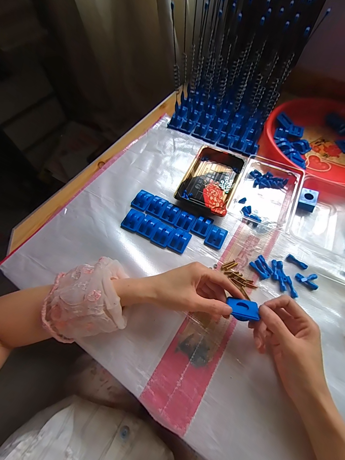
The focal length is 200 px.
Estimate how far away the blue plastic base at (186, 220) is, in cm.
39.8
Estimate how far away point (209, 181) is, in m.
0.423
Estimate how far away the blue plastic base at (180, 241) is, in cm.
38.0
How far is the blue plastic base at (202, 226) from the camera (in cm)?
39.5
